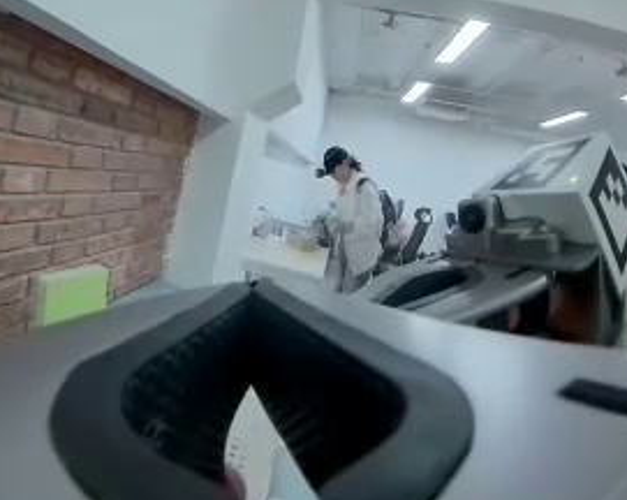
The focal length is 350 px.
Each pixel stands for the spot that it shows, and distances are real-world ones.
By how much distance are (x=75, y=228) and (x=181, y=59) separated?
1.657 ft

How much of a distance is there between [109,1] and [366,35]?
4.04 meters

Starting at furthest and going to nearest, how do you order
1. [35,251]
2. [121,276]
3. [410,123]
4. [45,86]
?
[410,123] → [121,276] → [35,251] → [45,86]

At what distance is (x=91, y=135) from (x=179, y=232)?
2.236ft

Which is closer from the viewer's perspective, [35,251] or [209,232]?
[35,251]

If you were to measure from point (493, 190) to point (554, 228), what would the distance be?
1.92 inches

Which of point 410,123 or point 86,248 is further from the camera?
point 410,123

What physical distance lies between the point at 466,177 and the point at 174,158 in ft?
18.92

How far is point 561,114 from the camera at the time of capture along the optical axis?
514.4 cm

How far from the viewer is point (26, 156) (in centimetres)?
52.3

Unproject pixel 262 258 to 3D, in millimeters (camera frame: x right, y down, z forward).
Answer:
(-282, 51, 2023)

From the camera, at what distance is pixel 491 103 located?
17.585ft

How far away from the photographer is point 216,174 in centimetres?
129.8

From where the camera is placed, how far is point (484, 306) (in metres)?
0.15

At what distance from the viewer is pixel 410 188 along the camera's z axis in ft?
19.57

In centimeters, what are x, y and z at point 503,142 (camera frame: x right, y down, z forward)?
(339.7, -166.5, 580.8)

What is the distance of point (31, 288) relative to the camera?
2.150 feet

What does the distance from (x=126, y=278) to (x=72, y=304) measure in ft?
1.65

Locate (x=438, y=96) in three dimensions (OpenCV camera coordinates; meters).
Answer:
(2.145, -2.380, 5.352)

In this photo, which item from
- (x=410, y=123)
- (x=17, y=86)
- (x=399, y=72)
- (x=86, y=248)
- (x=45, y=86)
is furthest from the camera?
(x=410, y=123)

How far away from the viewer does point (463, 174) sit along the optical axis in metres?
5.92

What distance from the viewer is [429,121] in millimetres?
5761

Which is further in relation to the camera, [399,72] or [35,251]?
[399,72]
